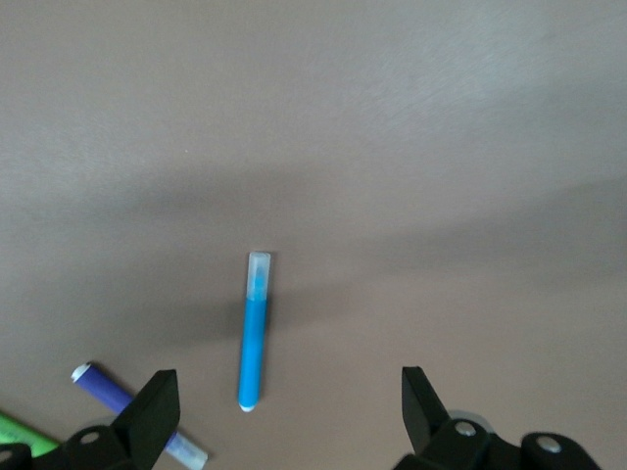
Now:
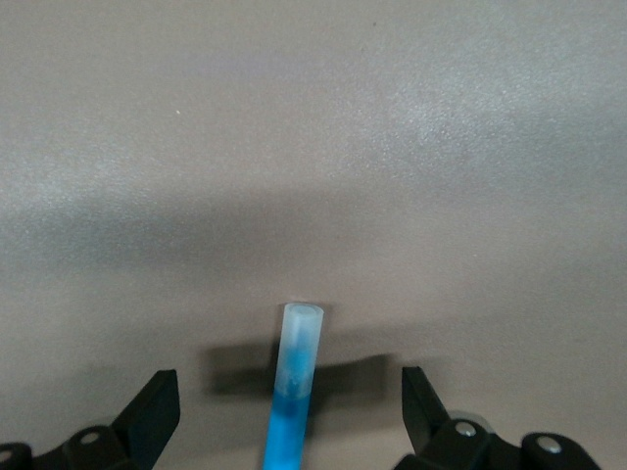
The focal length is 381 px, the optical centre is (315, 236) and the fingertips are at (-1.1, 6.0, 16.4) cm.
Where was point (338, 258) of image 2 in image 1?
[291, 220]
